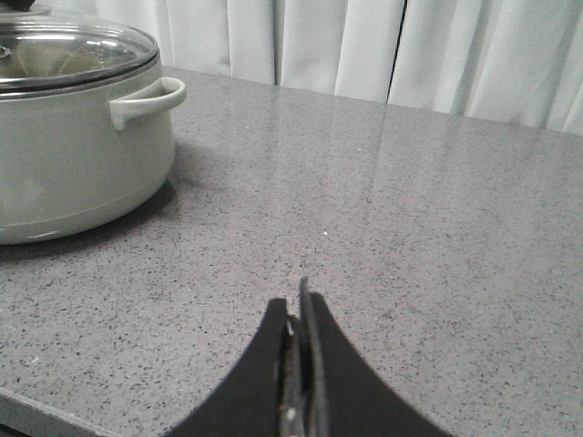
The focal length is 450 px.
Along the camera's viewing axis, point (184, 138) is 58.0 cm out.
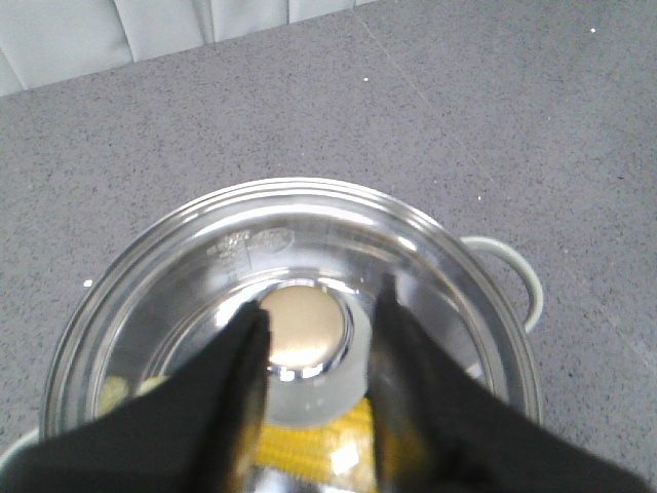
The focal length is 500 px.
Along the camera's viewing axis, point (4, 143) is 51.0 cm out.
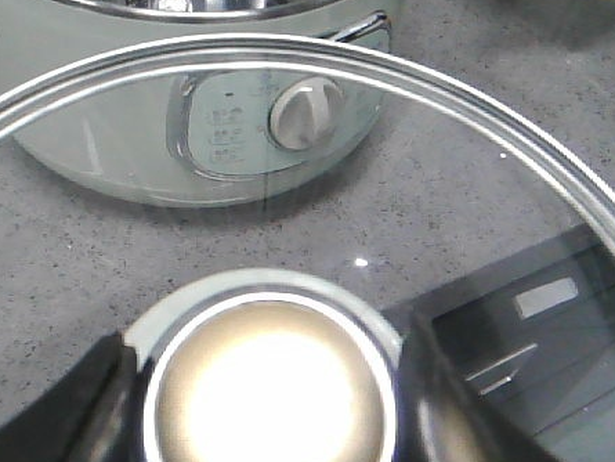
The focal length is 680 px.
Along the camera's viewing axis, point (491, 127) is 18.0 cm out.
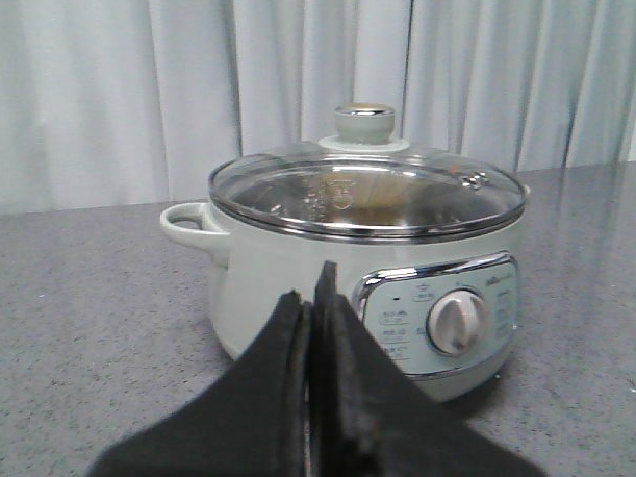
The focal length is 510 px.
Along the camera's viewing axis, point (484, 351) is 32.4 cm out.
